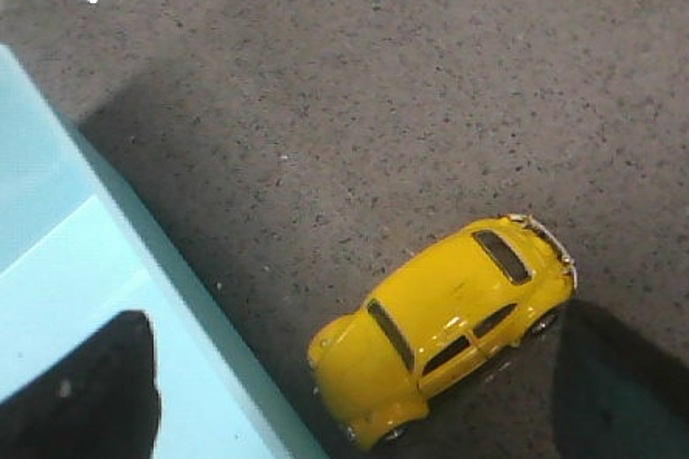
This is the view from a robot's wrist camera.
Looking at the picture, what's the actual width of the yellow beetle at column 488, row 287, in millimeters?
About 45 mm across.
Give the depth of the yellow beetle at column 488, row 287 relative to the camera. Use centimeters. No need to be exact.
Close to 27 cm.
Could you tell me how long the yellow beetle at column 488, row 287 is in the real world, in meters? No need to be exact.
close to 0.11 m
